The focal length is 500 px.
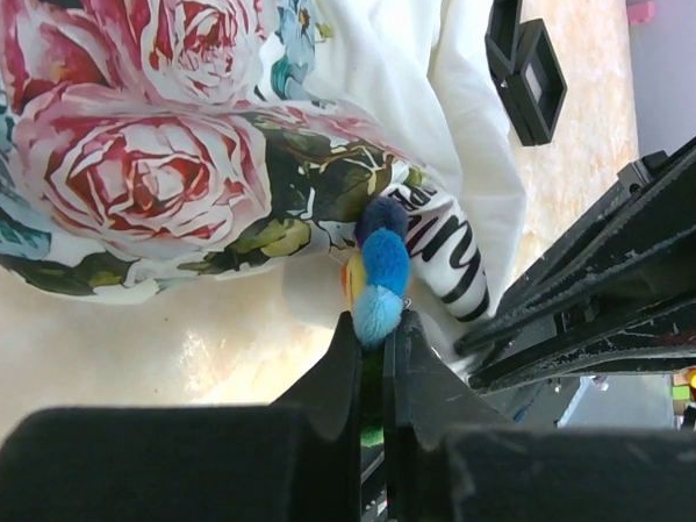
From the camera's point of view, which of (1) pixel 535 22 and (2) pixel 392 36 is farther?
(1) pixel 535 22

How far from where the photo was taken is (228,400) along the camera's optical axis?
21.3 cm

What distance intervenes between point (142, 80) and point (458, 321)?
0.376 feet

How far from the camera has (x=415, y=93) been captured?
245 mm

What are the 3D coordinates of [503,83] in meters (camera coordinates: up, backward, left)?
(0.127, -0.350, -0.112)

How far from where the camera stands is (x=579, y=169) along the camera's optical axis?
0.49 meters

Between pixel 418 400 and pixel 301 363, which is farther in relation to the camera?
pixel 301 363

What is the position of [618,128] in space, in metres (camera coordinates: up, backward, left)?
(0.160, -0.578, -0.326)

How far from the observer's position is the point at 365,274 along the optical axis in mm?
125

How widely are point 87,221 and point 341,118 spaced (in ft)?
0.28

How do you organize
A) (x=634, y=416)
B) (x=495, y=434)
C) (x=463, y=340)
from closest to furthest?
(x=495, y=434) < (x=463, y=340) < (x=634, y=416)

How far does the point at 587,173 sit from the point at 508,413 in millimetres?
274

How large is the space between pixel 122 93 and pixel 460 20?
231 millimetres

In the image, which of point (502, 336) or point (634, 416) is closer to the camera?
point (502, 336)

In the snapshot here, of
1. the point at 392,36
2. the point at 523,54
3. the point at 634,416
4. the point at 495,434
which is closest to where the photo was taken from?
the point at 495,434

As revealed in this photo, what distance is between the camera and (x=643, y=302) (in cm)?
12.8

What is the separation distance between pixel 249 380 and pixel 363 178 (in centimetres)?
11.8

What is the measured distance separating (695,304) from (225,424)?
0.406 ft

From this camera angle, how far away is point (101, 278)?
12.8cm

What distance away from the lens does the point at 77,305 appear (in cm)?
17.2

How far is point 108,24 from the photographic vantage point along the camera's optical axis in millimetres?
128

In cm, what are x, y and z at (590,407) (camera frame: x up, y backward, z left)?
(-15.5, -51.5, -25.8)

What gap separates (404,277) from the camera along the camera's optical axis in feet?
0.41
